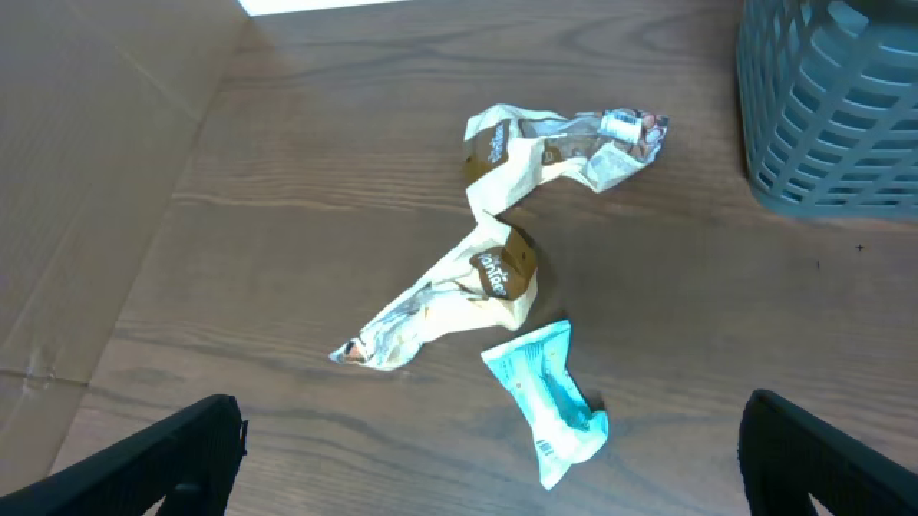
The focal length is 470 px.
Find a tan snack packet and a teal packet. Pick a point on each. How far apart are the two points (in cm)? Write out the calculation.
Tan snack packet: at (476, 288), depth: about 43.6 cm
Teal packet: at (527, 360), depth: about 39.8 cm
Gap in the image plane: about 7.2 cm
Depth gap = 43.6 - 39.8 = 3.8 cm
Straight-line distance = sqrt(gap in the image plane^2 + depth gap^2) = sqrt(7.2^2 + 3.8^2) = 8.1 cm
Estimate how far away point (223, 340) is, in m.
0.536
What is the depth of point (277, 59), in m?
0.704
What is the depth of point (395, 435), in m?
0.448
